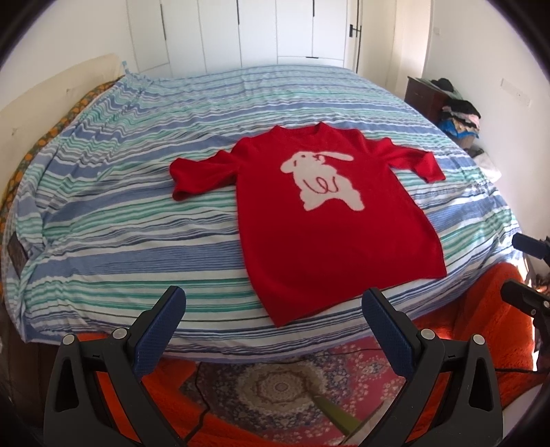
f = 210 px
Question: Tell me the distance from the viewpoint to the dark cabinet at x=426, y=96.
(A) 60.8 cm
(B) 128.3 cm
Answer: B

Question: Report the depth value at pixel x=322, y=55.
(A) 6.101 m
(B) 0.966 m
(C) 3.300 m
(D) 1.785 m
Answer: D

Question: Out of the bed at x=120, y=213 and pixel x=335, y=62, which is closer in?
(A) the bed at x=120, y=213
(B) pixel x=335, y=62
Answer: A

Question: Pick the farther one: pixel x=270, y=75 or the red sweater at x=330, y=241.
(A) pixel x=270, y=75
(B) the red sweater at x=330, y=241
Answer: A

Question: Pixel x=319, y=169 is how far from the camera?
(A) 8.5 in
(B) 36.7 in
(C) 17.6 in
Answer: C

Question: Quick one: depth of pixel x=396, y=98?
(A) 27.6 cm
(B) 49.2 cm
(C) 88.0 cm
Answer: C

